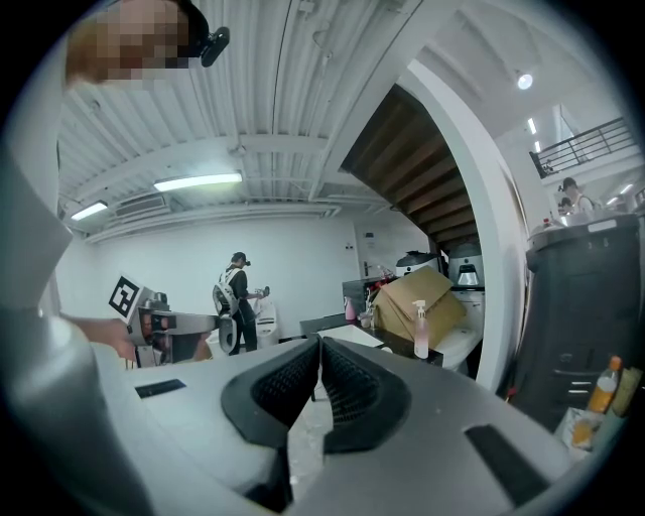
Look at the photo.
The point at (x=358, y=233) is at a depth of 3.53 meters.
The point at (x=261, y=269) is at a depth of 2.75 meters.
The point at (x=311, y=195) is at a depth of 2.43 meters.
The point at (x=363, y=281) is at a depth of 1.50 meters.
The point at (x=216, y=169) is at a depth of 1.67 meters.
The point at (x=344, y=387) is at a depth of 0.07 meters.
